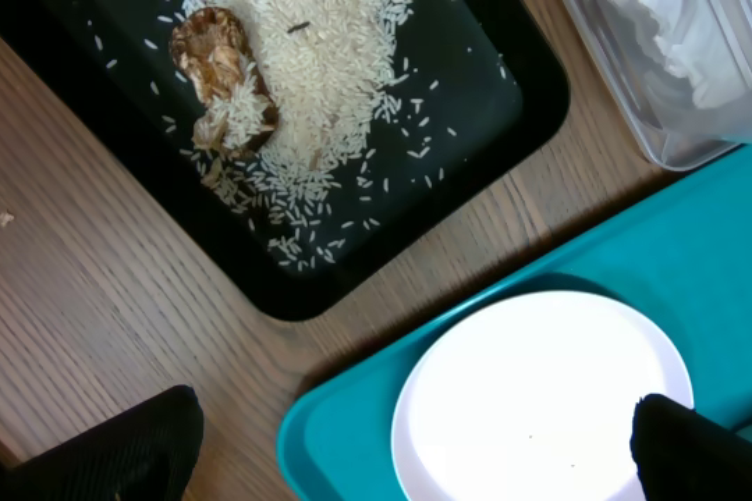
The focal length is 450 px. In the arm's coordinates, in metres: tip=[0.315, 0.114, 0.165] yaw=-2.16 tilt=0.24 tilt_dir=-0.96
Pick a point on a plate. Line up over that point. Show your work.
Plate: pixel (543, 397)
Where the gripper would land: (393, 248)
Error right in the image: about 0.097 m
Error up in the image: about -0.102 m
Image right, in the arm's axes = (cos(yaw), sin(yaw)) = (cos(-2.16), sin(-2.16)) = (-0.556, -0.831)
Image up, in the arm's axes = (-sin(yaw), cos(yaw)) = (0.831, -0.556)
Move = error right * image right + error up * image up = 0.097 * (-0.556, -0.831) + (-0.102) * (0.831, -0.556) = (-0.139, -0.024) m
Goal = tip + move = (0.315, 0.114) + (-0.139, -0.024) = (0.176, 0.090) m
Length of the move = sqrt((-0.139)^2 + (-0.024)^2) = 0.141 m
Lined up before the move (within 0.02 m)? 0.141 >= 0.02, so no
